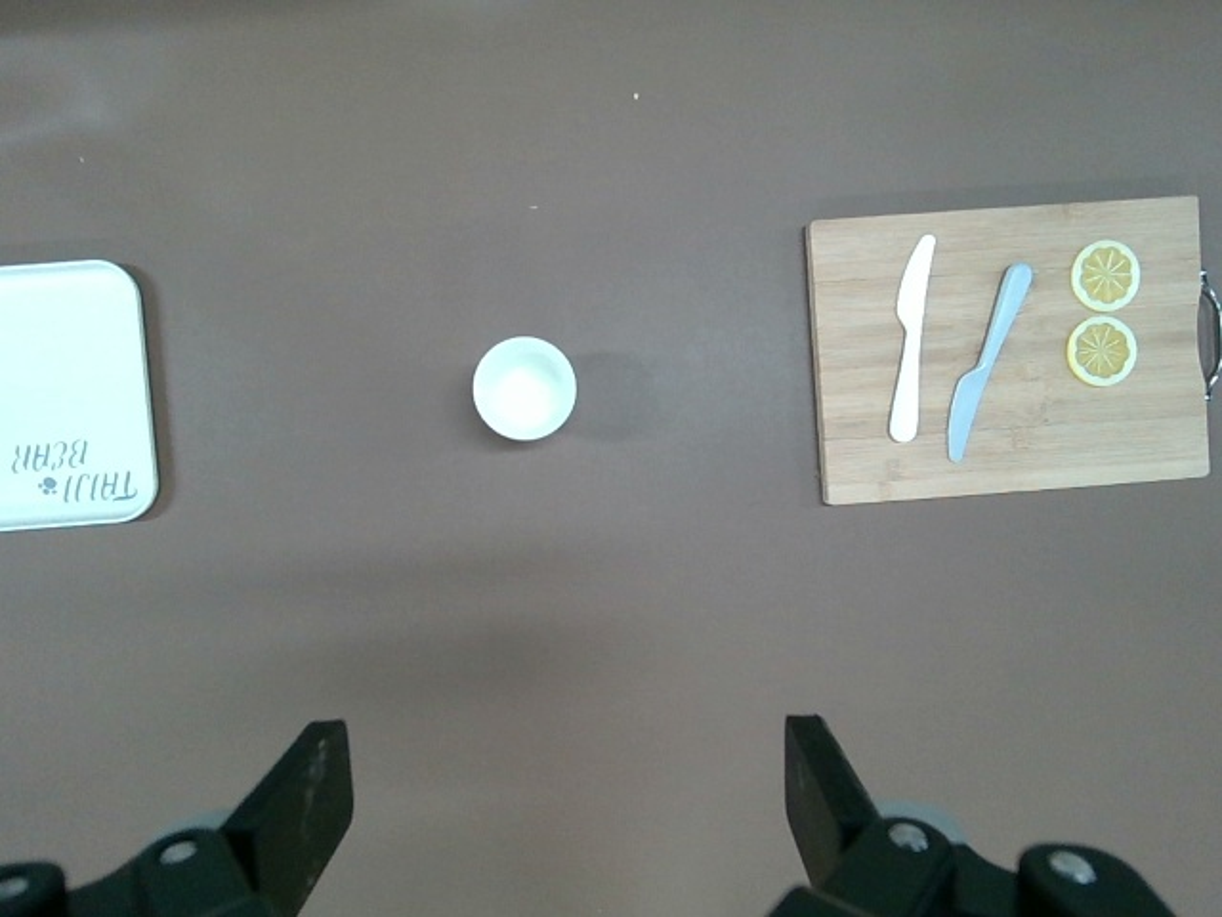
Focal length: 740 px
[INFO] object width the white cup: 7.6 cm
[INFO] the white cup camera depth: 56.7 cm
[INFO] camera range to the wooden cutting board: 62.0 cm
